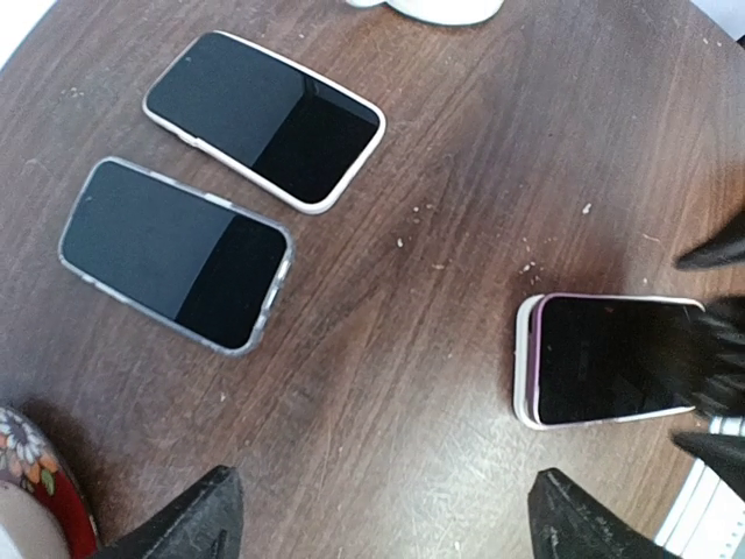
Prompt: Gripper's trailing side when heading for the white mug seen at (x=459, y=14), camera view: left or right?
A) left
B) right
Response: A)

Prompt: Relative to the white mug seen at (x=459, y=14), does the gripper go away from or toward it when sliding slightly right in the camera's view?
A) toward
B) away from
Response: A)

